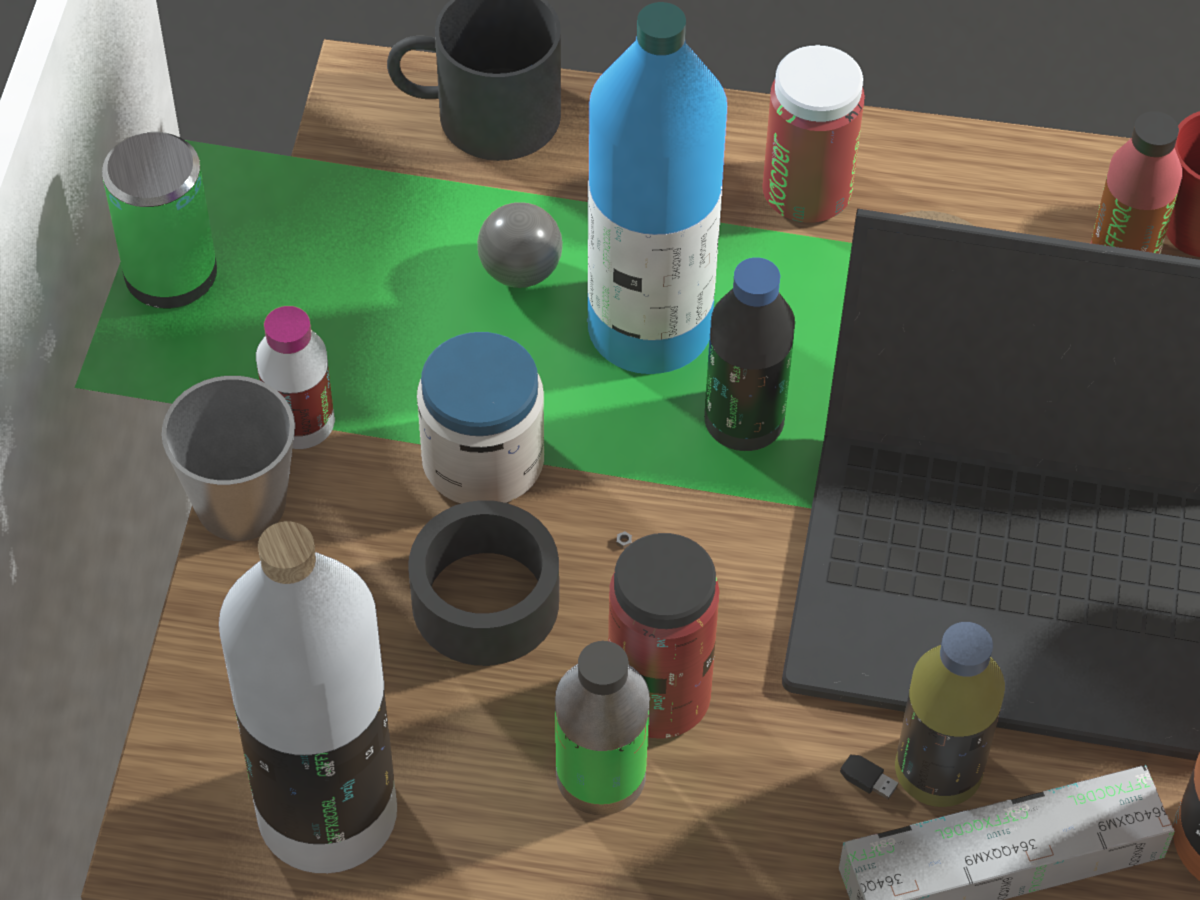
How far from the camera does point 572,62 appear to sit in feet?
10.149

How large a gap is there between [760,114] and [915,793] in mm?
575

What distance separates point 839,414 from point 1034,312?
0.521 ft

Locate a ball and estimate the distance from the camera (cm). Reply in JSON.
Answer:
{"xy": [519, 245], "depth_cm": 196.3}

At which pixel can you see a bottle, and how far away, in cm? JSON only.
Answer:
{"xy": [298, 373], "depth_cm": 186.3}

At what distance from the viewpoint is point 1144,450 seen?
1.885 meters

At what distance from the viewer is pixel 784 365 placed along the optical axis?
6.123 feet

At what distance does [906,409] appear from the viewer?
189.9 centimetres

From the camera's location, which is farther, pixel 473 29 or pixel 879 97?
pixel 879 97

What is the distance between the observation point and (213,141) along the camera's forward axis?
9.925 feet

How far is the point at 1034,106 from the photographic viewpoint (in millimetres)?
3063

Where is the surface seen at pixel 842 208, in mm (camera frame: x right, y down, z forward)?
(176, -175, 2041)

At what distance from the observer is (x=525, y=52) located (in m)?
2.101

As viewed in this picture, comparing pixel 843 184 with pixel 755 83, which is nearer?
pixel 843 184

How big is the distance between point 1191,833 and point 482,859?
0.437 metres

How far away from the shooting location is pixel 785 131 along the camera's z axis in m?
1.969

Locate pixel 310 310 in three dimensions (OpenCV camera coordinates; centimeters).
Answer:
(-20.5, -9.9, 199.6)

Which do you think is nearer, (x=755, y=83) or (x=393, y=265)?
(x=393, y=265)

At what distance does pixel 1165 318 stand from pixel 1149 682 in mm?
235
